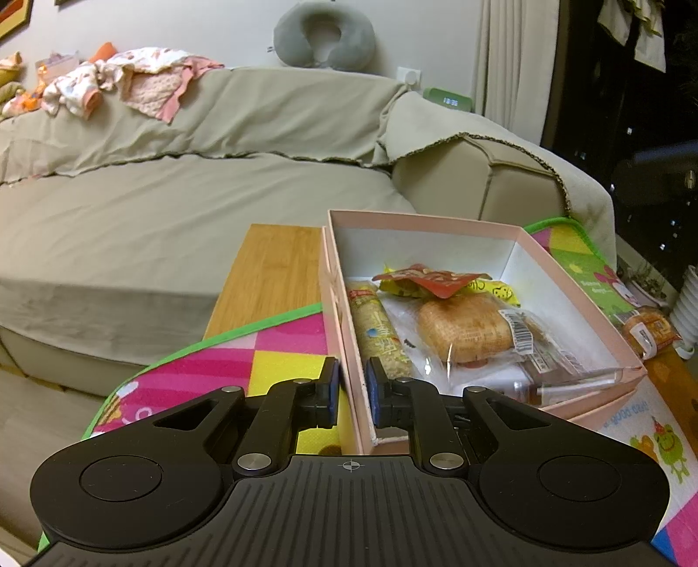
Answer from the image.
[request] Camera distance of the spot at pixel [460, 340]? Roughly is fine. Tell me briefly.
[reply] Measured from the camera, the spot at pixel [460, 340] is 0.21 metres away.
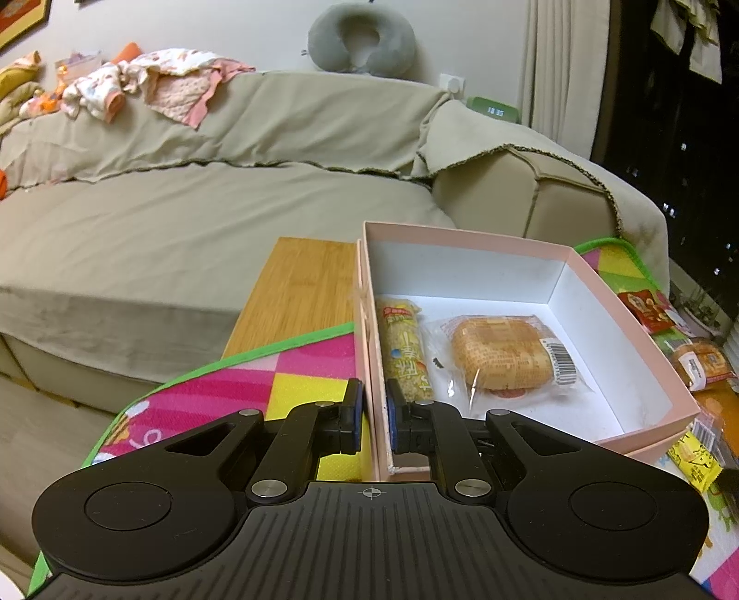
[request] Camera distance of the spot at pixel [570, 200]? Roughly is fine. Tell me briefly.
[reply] Measured from the camera, the spot at pixel [570, 200] is 0.37 metres away.
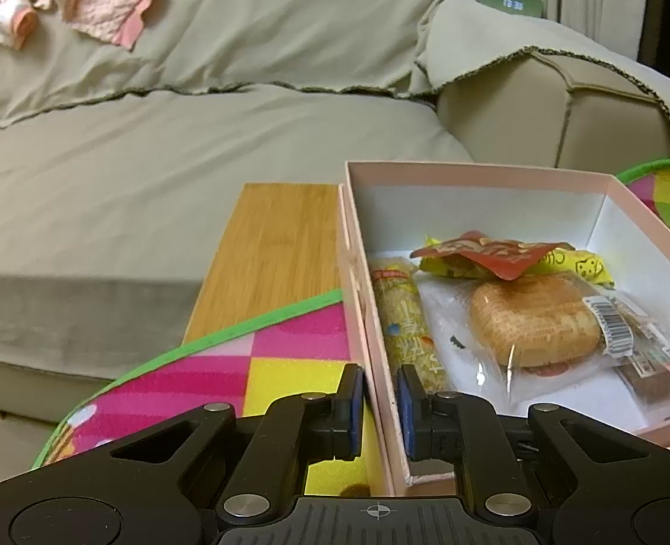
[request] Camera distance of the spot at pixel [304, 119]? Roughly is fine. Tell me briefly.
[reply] Measured from the camera, the spot at pixel [304, 119] is 0.73 metres away.
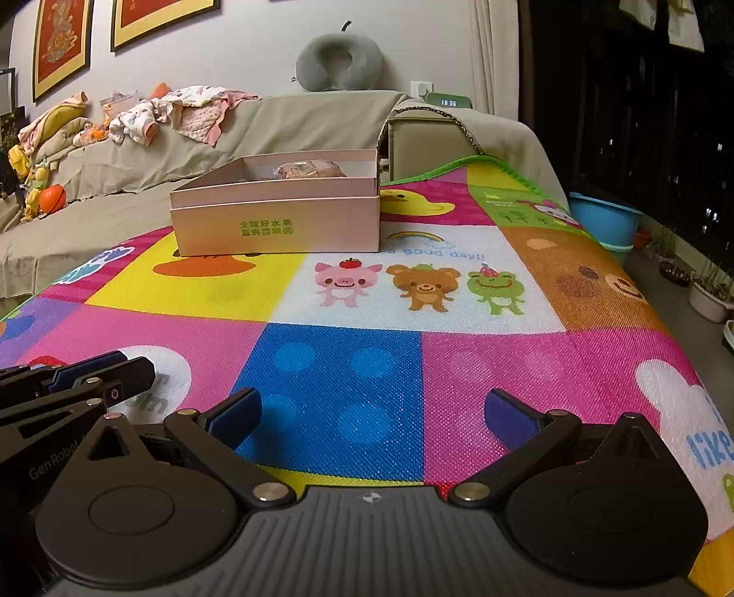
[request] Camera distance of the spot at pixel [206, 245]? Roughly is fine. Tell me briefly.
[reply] Measured from the camera, the spot at pixel [206, 245] is 0.31 metres away.
